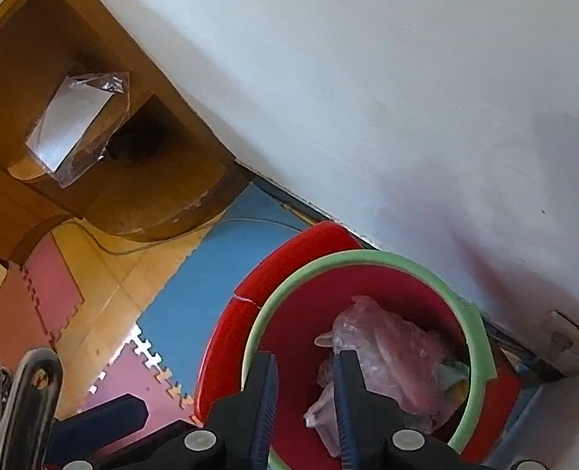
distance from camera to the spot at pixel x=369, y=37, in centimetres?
Somewhere near 26.9 centimetres.

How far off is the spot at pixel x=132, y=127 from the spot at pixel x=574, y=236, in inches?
approx 46.8 inches

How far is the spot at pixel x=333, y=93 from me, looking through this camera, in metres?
The camera is 0.385 metres from the spot at pixel x=333, y=93.

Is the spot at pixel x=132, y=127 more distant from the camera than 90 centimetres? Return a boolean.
true

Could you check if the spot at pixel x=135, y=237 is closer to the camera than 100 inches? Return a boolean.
true

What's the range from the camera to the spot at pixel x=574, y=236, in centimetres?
That's 27.6 centimetres.

